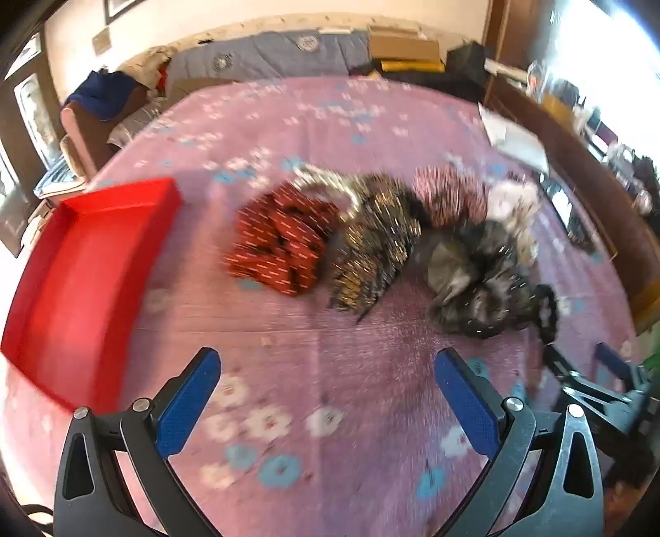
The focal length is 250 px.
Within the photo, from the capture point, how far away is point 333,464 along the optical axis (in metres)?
0.12

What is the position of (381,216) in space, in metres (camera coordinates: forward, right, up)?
(0.162, 0.035, 0.039)

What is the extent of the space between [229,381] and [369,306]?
0.11m

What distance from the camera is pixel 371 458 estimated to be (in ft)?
0.40

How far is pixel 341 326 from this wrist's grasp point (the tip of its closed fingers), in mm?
40

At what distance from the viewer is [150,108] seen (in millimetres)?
1117

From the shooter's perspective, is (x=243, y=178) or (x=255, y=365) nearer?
(x=255, y=365)

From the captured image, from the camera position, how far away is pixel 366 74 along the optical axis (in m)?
0.94

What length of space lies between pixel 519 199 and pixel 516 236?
0.04 m

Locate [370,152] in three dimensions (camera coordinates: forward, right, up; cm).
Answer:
(28.9, 5.3, 15.5)

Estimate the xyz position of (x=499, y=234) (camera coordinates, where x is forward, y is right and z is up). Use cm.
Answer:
(16.4, 13.4, 3.2)

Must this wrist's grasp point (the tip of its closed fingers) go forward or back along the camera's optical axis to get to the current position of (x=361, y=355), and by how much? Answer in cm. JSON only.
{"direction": "forward", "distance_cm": 2.8}

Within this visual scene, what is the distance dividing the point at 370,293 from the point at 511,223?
14.9 cm

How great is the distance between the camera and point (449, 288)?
0.16 metres

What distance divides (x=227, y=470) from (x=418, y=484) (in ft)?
0.39

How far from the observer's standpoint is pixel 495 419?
0.183 feet

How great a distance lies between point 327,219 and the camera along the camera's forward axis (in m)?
0.20

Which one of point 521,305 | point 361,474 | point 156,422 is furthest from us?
point 521,305

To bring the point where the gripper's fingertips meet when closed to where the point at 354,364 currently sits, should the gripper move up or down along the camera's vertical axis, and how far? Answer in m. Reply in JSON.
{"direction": "down", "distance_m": 0.022}

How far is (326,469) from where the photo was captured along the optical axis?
11.8 centimetres

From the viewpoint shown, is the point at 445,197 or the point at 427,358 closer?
the point at 427,358

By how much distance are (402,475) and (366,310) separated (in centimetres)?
11.7

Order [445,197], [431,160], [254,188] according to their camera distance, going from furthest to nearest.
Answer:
[431,160]
[254,188]
[445,197]

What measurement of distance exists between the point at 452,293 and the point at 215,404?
6.70 inches

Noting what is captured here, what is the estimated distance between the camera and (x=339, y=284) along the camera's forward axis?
6.54 inches

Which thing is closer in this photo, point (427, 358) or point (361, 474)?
point (361, 474)

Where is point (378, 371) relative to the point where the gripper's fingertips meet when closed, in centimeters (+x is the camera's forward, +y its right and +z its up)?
(2.2, 3.2, -2.6)
